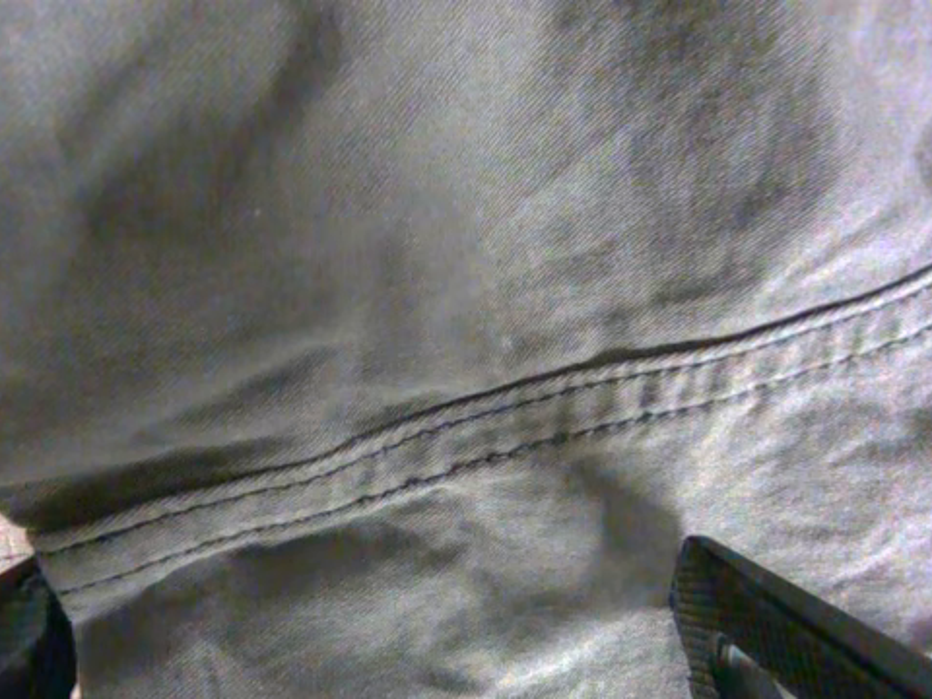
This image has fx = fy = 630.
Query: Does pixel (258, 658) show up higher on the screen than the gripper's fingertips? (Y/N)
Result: N
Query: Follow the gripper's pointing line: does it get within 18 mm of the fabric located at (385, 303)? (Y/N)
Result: N
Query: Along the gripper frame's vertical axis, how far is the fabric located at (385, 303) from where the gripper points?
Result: up: 37 mm
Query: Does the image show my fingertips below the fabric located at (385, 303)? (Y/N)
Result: Y
